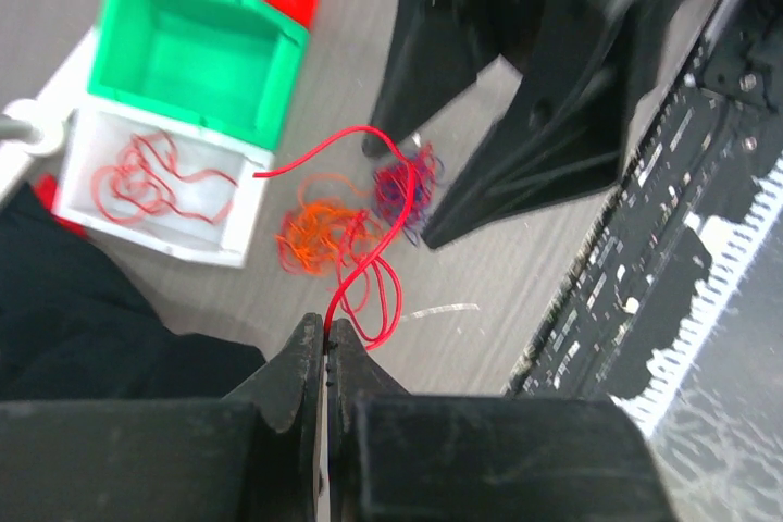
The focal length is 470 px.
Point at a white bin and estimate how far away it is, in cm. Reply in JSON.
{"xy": [190, 239], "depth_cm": 48.7}
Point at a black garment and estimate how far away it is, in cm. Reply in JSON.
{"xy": [82, 339], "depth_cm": 45.6}
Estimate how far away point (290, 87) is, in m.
0.46
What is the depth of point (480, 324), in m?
0.48
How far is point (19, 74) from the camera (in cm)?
53.3
